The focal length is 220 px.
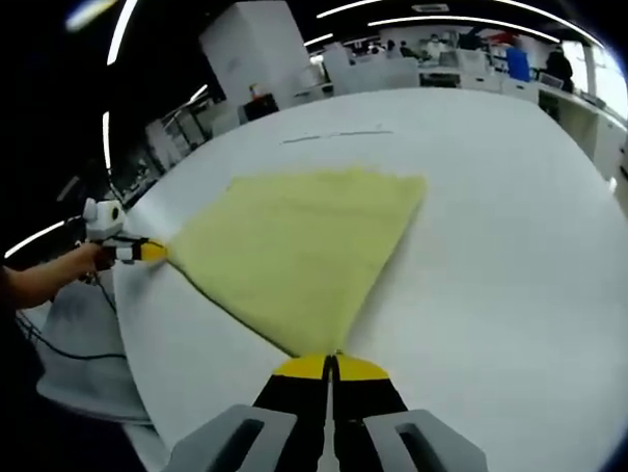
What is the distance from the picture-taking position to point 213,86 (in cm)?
270.0

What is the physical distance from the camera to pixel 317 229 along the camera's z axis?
0.209m

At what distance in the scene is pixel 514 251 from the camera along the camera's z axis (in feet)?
0.411

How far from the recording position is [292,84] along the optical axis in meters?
2.535

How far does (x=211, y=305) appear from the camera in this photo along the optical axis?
203mm

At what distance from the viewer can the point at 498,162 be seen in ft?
0.688

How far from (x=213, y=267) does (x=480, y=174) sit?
33.6cm

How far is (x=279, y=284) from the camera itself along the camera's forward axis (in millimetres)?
177

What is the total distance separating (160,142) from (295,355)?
223.55 inches

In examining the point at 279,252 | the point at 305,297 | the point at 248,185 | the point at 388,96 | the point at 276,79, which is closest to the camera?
the point at 305,297

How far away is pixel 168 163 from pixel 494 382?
575.5 cm

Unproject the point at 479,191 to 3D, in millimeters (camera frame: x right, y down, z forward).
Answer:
(176, -51, 186)

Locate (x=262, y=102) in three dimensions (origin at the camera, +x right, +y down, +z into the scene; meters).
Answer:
(-0.687, -1.736, 2.428)

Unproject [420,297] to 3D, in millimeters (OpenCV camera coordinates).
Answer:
(74, 42, 136)

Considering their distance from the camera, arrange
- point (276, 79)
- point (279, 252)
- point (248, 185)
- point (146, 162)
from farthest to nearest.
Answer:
point (146, 162), point (276, 79), point (248, 185), point (279, 252)

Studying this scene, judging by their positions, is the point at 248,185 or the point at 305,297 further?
the point at 248,185

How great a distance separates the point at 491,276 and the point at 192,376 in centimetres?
26.2

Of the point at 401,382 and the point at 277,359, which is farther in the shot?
the point at 277,359

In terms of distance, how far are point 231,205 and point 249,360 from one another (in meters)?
0.263

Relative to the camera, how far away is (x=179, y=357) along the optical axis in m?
0.166

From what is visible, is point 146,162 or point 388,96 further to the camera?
point 146,162

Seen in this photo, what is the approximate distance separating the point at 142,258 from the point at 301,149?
0.375 metres

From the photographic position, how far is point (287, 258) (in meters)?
0.196
